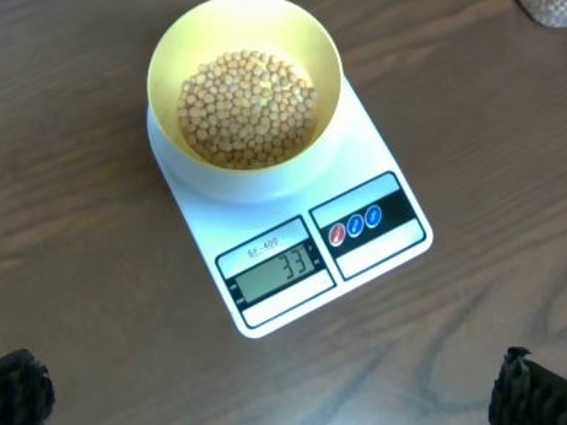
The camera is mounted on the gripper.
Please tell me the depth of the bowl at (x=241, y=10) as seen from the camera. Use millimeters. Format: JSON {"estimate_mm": 305}
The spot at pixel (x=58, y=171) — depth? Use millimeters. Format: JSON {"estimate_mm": 357}
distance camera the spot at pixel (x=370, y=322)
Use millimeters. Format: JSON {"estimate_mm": 332}
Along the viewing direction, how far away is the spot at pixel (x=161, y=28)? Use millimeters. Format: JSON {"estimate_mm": 389}
